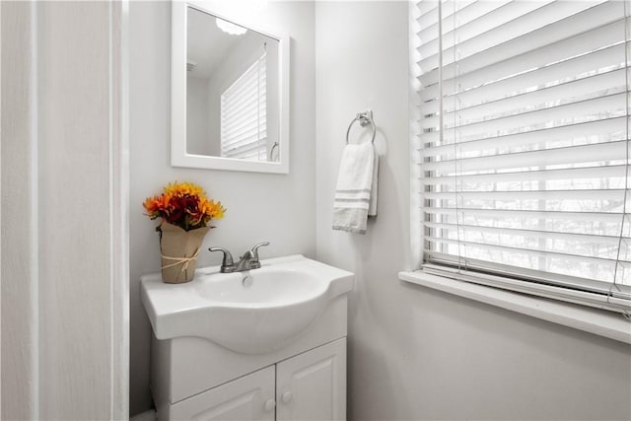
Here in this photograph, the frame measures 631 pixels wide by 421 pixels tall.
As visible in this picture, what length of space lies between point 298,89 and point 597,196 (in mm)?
1205

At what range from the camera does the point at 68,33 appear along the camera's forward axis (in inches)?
8.6

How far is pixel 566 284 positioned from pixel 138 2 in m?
1.61

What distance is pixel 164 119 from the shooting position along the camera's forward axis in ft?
3.43

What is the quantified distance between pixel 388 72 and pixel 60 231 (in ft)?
3.68

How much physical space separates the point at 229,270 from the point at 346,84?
97cm

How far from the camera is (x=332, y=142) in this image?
1.34m

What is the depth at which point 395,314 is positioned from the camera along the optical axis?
41.1 inches

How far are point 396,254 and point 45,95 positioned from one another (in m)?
1.01

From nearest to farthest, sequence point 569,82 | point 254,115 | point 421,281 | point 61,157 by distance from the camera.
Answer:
point 61,157 → point 569,82 → point 421,281 → point 254,115

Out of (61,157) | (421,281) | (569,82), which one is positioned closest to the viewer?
(61,157)

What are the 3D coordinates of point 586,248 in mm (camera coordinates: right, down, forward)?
(673, 96, 679)

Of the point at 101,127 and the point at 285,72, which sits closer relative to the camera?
the point at 101,127

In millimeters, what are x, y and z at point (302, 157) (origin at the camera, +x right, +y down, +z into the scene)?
(-68, -272, 1397)

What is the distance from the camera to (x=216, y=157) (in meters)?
1.14

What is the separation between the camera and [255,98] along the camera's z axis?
4.15 feet

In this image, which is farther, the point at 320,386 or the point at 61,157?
the point at 320,386

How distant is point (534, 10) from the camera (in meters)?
0.71

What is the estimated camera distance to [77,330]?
0.22 metres

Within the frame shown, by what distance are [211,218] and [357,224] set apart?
538 millimetres

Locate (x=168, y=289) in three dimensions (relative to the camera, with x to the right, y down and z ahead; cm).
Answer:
(-48, 25, 88)

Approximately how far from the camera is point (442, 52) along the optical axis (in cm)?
92

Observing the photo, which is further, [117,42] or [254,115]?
[254,115]
